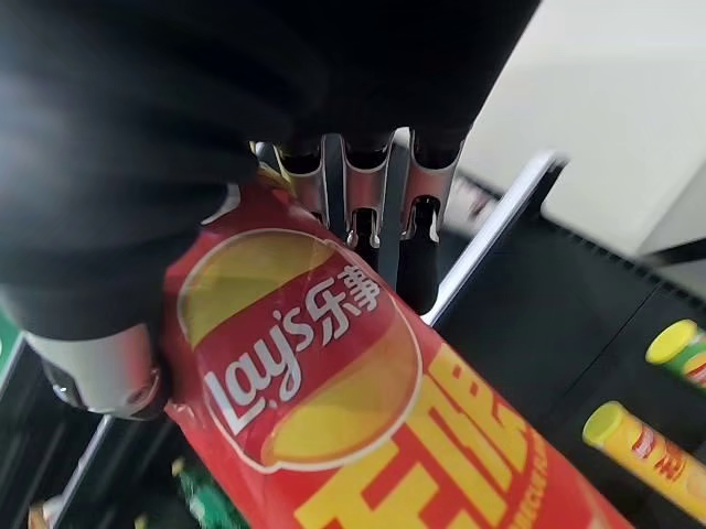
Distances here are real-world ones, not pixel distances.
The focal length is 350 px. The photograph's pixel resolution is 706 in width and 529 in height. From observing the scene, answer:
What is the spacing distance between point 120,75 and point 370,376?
66 mm

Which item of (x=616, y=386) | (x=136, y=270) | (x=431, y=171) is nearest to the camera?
(x=136, y=270)

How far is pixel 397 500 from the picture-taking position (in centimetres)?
6.5

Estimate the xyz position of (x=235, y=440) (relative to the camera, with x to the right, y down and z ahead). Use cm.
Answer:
(-2.1, 3.3, 7.4)

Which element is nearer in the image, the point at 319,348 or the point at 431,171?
the point at 319,348

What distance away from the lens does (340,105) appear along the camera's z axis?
0.066 meters

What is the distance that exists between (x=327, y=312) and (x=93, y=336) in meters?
0.047

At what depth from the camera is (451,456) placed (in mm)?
71

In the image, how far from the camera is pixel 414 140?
0.338 ft

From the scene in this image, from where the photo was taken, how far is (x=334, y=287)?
85 mm

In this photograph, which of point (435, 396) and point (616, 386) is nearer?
point (435, 396)

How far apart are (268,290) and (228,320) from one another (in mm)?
11

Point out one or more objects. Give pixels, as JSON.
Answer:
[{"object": "red can", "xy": [364, 408]}]

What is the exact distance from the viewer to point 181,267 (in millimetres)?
87

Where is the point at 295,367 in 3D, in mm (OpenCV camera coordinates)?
(-9, 19, 77)

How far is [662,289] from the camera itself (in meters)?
0.564

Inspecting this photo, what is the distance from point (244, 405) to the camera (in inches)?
2.93

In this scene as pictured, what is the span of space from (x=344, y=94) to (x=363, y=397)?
0.059 meters
